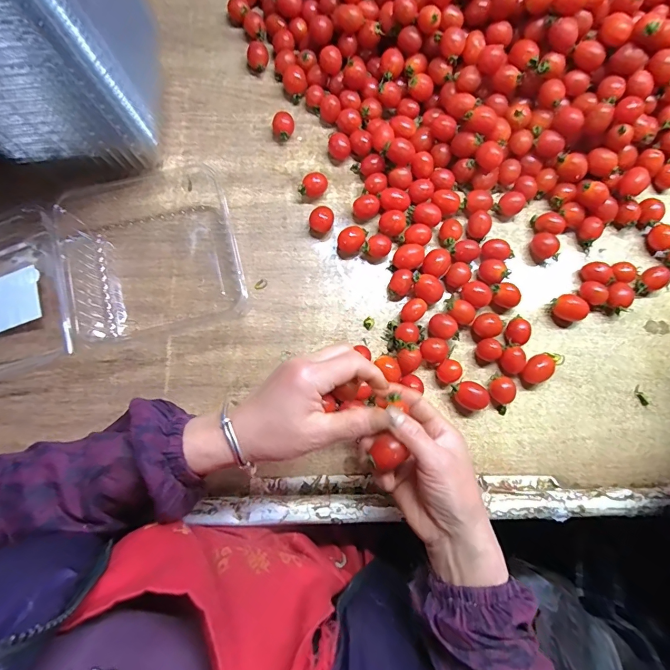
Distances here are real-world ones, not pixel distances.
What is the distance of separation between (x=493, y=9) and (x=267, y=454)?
1.694 ft

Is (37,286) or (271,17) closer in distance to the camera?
(37,286)

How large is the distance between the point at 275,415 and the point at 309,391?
3.0 cm

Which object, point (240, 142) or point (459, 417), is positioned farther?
point (240, 142)

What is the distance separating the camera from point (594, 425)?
0.420 metres

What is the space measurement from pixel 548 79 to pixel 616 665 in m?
0.808

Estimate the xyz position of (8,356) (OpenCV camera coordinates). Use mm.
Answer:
(-349, 23, 415)

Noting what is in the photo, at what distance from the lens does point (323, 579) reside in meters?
0.302

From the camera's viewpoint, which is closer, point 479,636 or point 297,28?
point 479,636

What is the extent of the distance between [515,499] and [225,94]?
0.574 meters

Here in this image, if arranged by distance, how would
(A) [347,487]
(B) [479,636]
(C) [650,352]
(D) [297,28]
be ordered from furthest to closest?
(D) [297,28], (C) [650,352], (A) [347,487], (B) [479,636]

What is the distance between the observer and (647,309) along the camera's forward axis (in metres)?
0.451

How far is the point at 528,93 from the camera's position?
451 millimetres

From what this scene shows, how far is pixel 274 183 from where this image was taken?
0.468 m

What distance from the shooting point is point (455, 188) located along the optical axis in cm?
47.0

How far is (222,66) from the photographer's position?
0.501 m

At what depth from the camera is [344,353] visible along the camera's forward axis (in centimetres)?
30.7

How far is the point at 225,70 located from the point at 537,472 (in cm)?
60.8

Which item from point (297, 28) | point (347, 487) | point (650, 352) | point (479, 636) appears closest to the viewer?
point (479, 636)

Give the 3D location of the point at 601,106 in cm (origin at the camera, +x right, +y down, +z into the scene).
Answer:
(29.5, -25.2, 42.9)

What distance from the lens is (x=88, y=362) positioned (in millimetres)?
417

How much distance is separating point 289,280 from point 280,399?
195 millimetres

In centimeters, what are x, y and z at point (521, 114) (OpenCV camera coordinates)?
(21.0, -24.8, 43.7)
